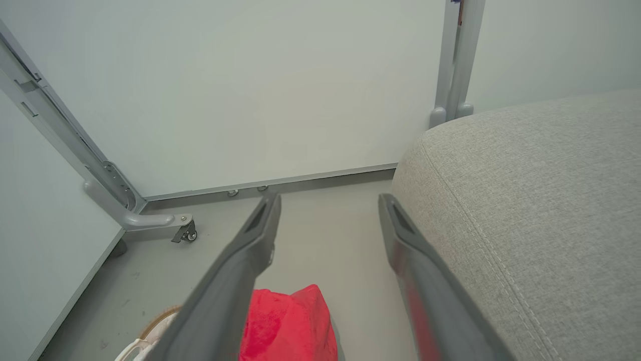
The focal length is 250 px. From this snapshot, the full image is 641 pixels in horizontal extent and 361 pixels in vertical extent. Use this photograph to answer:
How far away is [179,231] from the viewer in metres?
0.705

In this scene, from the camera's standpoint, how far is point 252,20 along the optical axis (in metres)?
0.505

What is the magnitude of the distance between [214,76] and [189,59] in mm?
62

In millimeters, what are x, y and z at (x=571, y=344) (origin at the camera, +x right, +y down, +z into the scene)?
(168, 110, 153)

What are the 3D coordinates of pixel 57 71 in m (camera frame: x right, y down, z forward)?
(-0.632, -0.262, 0.554)

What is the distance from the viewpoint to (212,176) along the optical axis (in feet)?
2.510

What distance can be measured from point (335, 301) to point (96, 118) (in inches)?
30.36

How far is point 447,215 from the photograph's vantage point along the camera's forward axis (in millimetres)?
275

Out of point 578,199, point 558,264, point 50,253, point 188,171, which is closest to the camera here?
point 558,264

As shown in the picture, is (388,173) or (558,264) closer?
(558,264)

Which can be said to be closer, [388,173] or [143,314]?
[143,314]

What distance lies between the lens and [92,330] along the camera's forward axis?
0.570 metres

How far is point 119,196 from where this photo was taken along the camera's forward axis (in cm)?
74.4

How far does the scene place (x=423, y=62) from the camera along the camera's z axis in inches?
22.01

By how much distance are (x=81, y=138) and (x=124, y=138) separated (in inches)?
4.54

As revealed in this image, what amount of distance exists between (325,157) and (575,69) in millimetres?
653

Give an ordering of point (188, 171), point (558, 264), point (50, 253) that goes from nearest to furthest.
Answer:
point (558, 264), point (50, 253), point (188, 171)

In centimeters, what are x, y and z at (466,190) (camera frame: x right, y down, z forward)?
(16.4, 1.1, 27.1)

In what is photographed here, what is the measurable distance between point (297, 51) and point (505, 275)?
21.34 inches

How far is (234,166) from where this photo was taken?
0.740 meters

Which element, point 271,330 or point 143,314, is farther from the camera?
point 143,314

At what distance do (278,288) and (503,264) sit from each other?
483 millimetres

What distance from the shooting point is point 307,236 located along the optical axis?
26.60 inches
